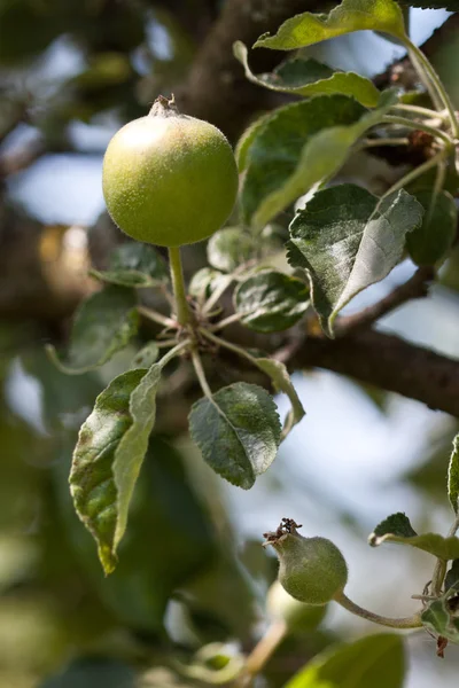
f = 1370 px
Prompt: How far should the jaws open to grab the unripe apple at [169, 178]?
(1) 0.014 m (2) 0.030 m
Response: (2) 0.030 m

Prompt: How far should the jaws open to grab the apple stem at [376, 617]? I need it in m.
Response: 0.002 m.

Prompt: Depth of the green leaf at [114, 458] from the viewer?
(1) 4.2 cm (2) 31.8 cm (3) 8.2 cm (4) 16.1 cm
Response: (2) 31.8 cm

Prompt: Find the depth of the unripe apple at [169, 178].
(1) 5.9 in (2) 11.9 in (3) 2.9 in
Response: (2) 11.9 in

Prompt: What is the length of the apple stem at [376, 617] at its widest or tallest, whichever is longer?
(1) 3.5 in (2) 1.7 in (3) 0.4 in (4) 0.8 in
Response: (4) 0.8 in

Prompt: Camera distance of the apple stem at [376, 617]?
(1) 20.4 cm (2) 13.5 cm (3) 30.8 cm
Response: (3) 30.8 cm

